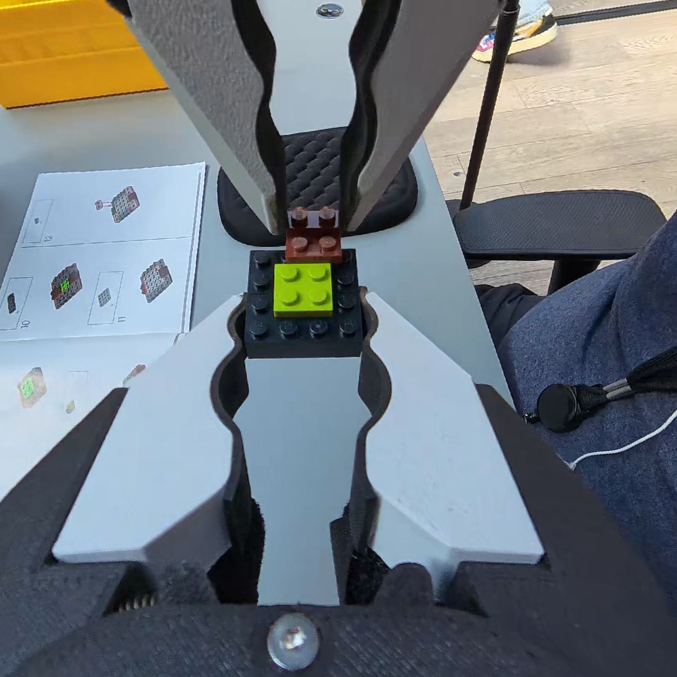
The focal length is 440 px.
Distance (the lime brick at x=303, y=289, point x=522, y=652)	91 mm
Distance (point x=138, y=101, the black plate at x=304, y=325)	507 mm
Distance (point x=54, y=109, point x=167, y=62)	545 mm
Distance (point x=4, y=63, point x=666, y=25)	2287 mm
